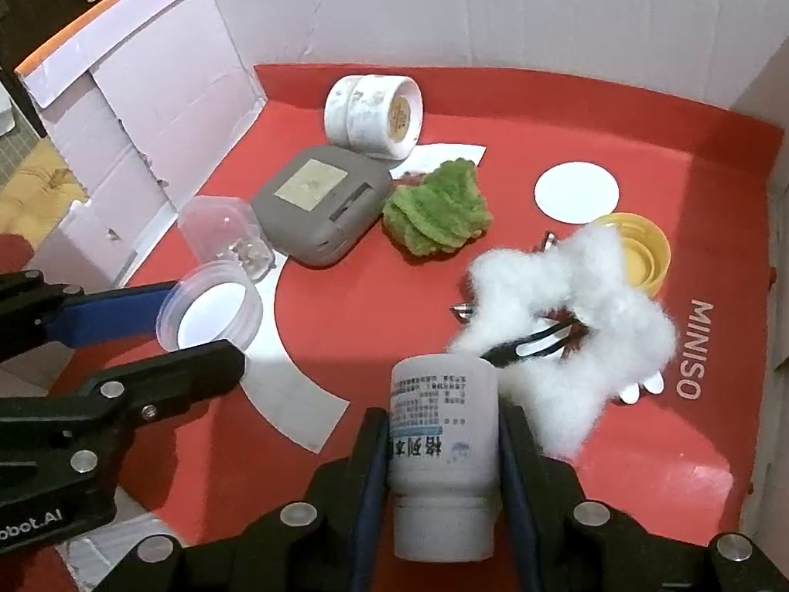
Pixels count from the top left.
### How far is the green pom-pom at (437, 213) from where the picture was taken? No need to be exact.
roughly 0.15 m

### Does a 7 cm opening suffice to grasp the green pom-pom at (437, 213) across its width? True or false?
true

